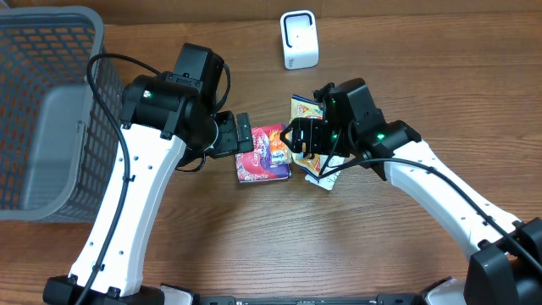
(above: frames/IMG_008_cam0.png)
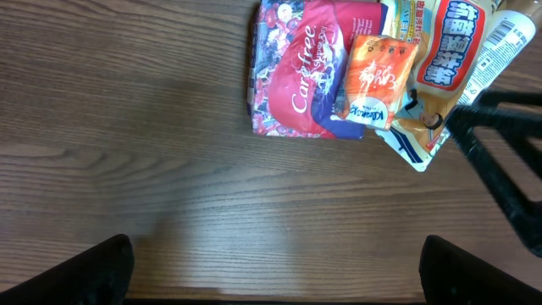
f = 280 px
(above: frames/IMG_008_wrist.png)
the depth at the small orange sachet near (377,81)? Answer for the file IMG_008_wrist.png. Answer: 23.2 cm.
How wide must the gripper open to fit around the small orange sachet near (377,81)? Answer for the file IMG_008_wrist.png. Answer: 5.1 cm.
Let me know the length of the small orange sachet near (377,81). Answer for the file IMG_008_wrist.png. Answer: 7.4 cm.
